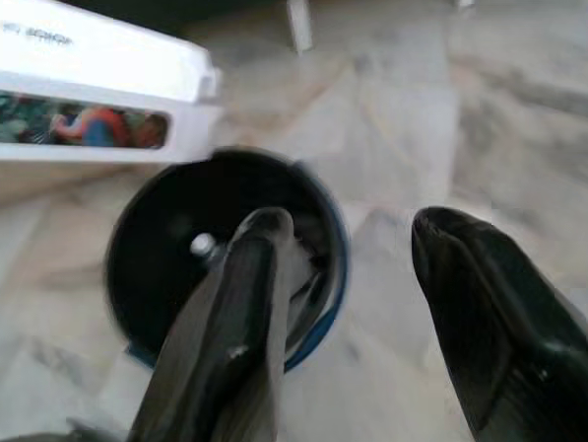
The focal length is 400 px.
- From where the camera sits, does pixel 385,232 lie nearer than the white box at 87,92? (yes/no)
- No.
